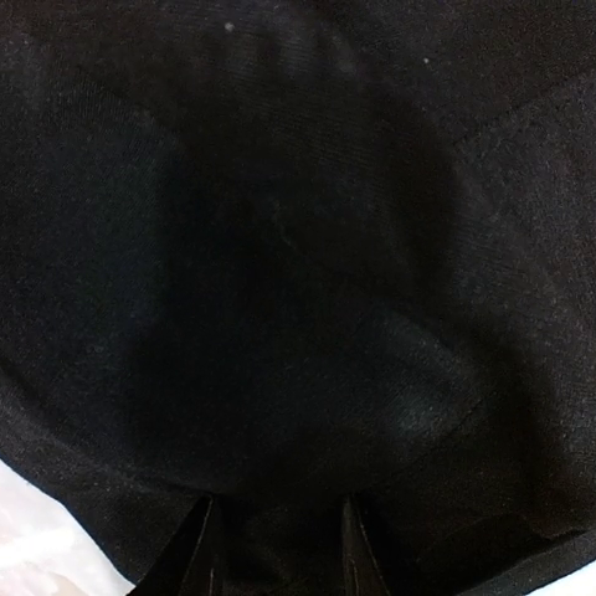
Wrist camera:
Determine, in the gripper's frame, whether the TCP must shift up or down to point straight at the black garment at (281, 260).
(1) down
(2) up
(2)

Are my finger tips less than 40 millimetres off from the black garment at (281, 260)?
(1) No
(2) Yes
(1)

